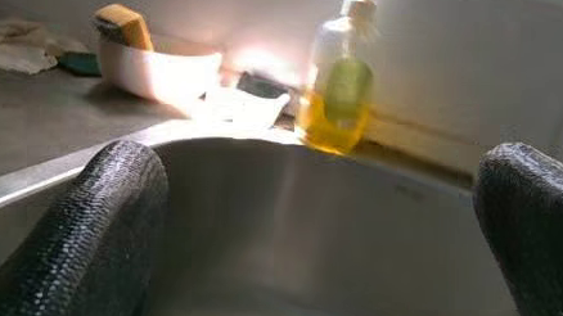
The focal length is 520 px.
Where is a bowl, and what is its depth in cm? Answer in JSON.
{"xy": [175, 73], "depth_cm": 51.8}
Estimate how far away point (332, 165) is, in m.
0.504
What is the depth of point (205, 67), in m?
0.537
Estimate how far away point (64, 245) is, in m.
0.064
